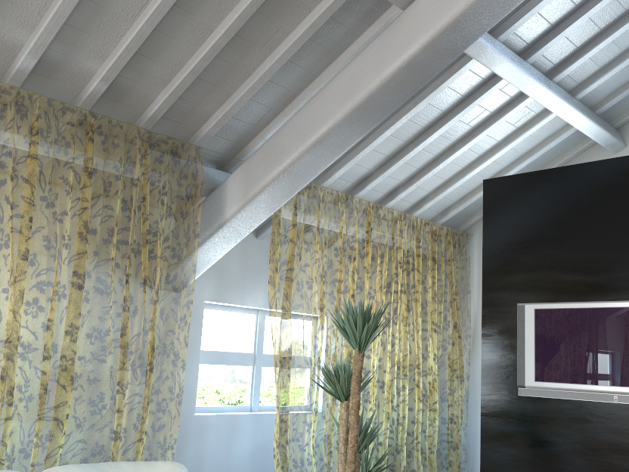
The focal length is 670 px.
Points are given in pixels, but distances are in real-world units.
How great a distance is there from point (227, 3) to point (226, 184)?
4.43ft

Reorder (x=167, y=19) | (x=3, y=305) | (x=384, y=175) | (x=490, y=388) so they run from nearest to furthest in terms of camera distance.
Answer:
1. (x=167, y=19)
2. (x=490, y=388)
3. (x=384, y=175)
4. (x=3, y=305)

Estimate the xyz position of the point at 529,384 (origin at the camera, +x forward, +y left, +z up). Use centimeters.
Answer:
(456, -148, -102)

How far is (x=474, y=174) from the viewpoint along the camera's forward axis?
20.3 ft

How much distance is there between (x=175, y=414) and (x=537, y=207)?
637cm

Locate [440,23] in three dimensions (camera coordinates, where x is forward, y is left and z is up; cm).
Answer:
(367, -69, 117)

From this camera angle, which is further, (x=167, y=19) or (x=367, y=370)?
(x=367, y=370)

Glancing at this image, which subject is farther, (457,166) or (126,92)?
(457,166)

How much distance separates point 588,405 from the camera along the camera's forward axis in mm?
4309

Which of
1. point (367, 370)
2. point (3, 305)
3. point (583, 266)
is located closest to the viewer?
point (583, 266)

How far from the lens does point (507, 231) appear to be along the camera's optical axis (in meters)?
4.94

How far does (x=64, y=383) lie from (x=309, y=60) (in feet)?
32.6

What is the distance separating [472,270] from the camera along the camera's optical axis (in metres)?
7.03

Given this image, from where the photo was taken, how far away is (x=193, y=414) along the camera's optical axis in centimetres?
546

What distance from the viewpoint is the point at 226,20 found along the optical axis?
155 inches

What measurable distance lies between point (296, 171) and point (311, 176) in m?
0.14

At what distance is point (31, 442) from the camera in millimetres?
8432

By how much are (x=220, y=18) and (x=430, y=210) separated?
11.1 feet

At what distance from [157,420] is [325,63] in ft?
22.2

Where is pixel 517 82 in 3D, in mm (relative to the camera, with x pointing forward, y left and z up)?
(4805, -1468, 1107)

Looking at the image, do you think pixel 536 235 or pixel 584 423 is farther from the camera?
pixel 536 235

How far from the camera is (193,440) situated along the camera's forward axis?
5442mm

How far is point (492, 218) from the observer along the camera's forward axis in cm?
505
